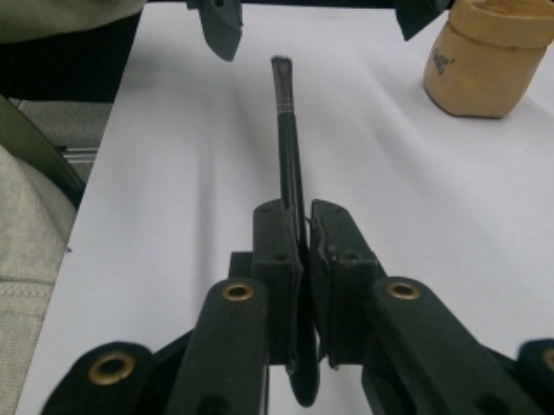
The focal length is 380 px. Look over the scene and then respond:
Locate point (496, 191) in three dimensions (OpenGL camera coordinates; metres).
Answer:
(0.137, 0.010, -0.238)

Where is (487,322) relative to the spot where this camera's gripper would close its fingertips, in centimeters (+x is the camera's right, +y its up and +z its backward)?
(8.8, -4.5, -5.6)

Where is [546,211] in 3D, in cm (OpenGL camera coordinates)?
(16.0, -0.3, -22.7)

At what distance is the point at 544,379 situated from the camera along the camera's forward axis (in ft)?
0.167

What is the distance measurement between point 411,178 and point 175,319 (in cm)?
16.6

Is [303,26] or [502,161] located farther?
[303,26]

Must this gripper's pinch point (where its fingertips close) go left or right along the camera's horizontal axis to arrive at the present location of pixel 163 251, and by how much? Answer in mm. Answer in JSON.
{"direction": "left", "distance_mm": 61}

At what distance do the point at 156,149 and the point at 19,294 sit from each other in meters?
0.113

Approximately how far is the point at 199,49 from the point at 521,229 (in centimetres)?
30.7

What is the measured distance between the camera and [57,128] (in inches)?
61.25

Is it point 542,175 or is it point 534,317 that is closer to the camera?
point 534,317

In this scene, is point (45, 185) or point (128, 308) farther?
point (45, 185)

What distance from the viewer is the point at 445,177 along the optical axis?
0.801 ft

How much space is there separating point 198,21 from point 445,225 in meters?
0.348

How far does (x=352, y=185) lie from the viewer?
23.1 centimetres

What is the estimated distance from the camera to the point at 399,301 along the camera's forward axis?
0.219 feet

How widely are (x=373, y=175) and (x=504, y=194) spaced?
81 millimetres

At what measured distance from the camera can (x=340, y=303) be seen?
0.076m

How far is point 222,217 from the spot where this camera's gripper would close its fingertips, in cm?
9.7

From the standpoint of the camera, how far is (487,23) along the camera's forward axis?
0.258 meters

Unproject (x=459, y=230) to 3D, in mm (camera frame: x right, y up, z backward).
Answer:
(101, -13, -210)

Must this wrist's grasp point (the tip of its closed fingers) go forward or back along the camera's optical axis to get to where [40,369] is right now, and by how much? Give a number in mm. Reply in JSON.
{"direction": "forward", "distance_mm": 26}

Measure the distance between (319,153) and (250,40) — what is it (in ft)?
0.655

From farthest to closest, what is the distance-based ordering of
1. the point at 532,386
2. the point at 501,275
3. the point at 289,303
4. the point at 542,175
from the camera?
the point at 542,175
the point at 501,275
the point at 289,303
the point at 532,386

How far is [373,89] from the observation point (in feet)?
1.080

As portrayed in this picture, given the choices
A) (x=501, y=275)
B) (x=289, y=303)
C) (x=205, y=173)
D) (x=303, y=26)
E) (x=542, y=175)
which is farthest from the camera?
(x=303, y=26)

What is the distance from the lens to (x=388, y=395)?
0.216 feet
